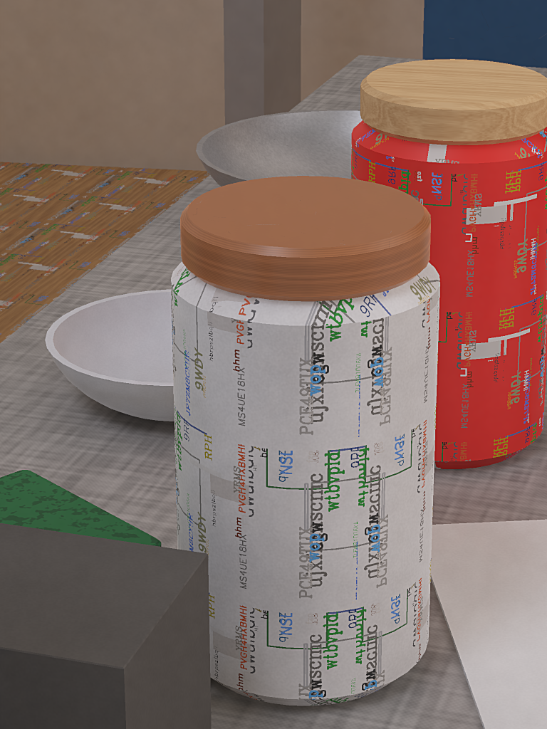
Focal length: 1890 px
I need the actual distance from the jar seen at (479, 236) to the point at (63, 245), not the on-screen one. A rough figure will do. Answer in a sentence. Answer: I get 121 in.
If I drew a straight line from the point at (13, 349) to the point at (140, 592), how long would it be? A rough figure will do. Tell me briefly. Answer: Best guess: 13 in.
The point at (84, 710) is how far from the camera? A rough figure will do. Answer in a sentence. Answer: Its depth is about 18 in.
Work out whether the point at (13, 349) or the jar seen at (479, 236) is the more distant one. Tell me briefly. Answer: the point at (13, 349)
Of the point at (419, 147) and the point at (140, 592), which sits deeper in the scene? Answer in a sentence. Answer: My answer is the point at (419, 147).
